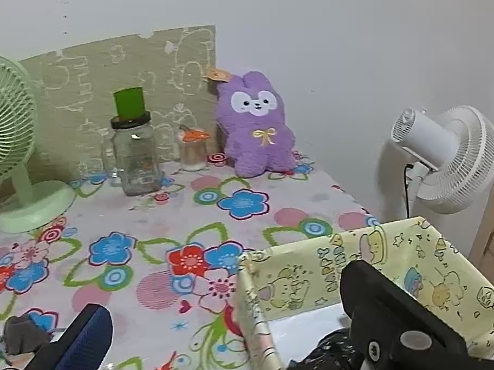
I'm curious how wide the purple plush bunny is.
(a) 82 mm
(b) 117 mm
b
What's the depth to the small container at x=136, y=163?
(a) 547 mm
(b) 268 mm
(c) 131 mm
(d) 1119 mm
a
